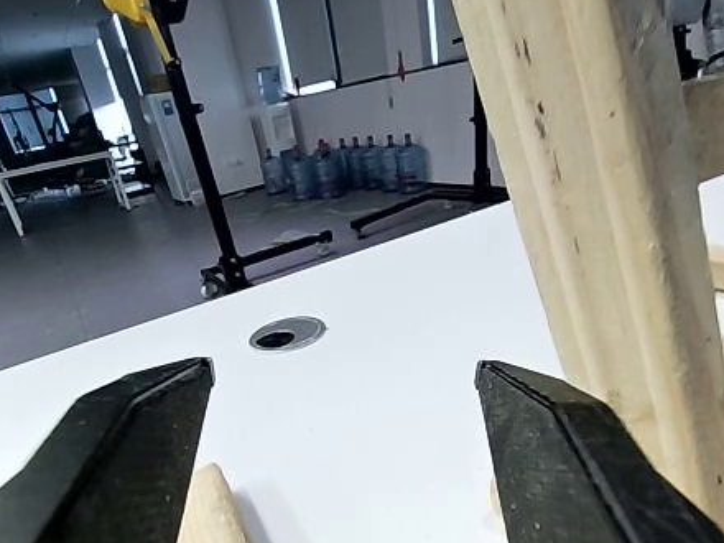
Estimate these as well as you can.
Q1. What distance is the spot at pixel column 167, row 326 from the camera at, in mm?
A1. Roughly 420 mm

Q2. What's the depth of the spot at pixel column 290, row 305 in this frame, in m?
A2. Roughly 0.423 m

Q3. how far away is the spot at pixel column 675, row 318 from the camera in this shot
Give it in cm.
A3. Roughly 11.1 cm

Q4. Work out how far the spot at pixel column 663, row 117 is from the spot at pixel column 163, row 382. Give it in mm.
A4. Roughly 105 mm

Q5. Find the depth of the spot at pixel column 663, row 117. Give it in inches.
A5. Roughly 4.0 in

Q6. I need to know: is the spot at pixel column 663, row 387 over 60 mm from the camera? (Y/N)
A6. Y

